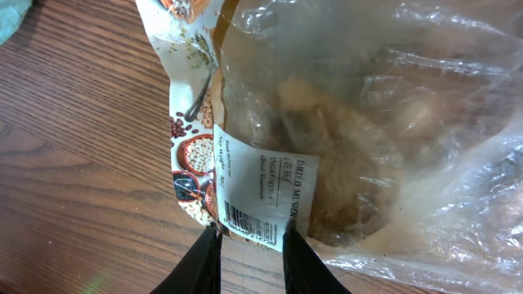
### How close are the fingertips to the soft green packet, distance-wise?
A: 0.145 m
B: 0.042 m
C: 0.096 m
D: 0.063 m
A

